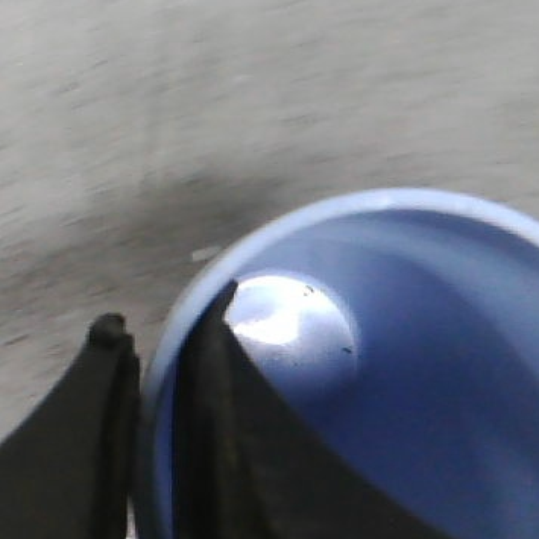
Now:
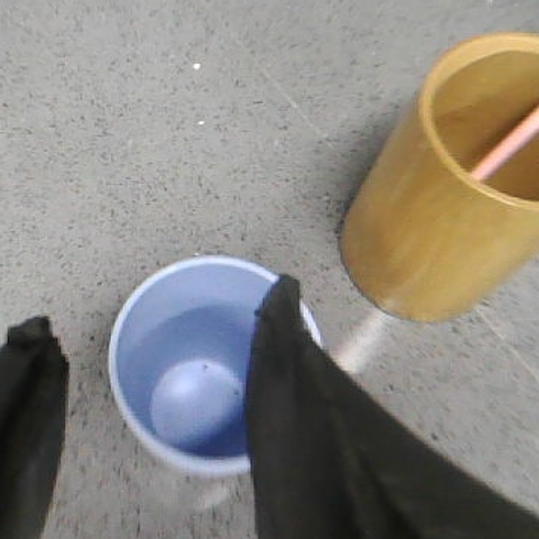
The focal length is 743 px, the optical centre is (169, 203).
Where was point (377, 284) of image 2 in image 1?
out of view
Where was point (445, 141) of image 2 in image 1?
out of view
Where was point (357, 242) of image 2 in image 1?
out of view
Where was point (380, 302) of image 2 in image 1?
out of view
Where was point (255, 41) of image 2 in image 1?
out of view
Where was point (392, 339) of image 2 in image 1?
out of view
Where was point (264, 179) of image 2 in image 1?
out of view
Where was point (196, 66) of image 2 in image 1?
out of view
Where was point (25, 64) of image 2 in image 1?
out of view
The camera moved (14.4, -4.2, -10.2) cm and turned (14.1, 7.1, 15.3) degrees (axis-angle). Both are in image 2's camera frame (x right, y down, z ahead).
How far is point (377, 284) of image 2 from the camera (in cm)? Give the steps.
Same point in image 1: out of view, so can't triangulate
Depth by eye ~ 37.0 cm
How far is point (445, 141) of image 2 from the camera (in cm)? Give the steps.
Same point in image 1: out of view, so can't triangulate
Depth by eye ~ 35.6 cm
